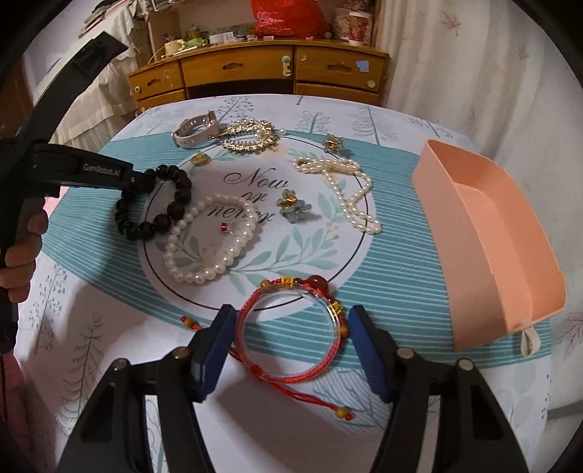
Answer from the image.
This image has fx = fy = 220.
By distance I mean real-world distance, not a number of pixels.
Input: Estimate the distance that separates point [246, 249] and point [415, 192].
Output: 16.3 centimeters
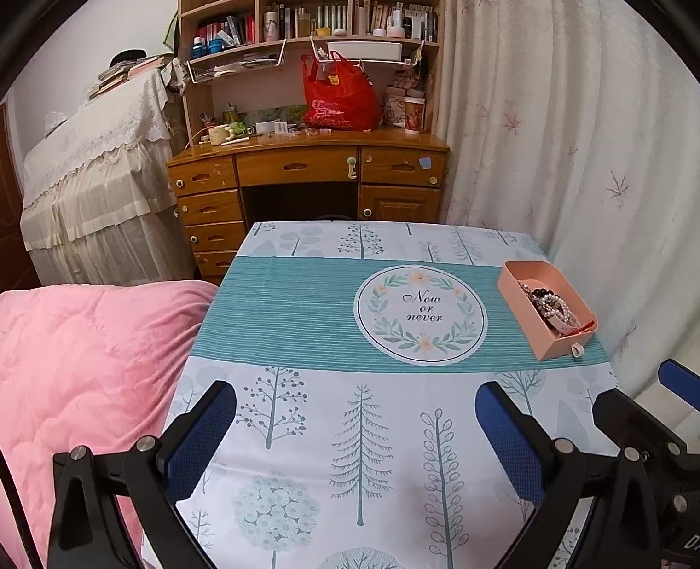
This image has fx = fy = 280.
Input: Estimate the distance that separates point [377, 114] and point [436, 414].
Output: 123.2 centimeters
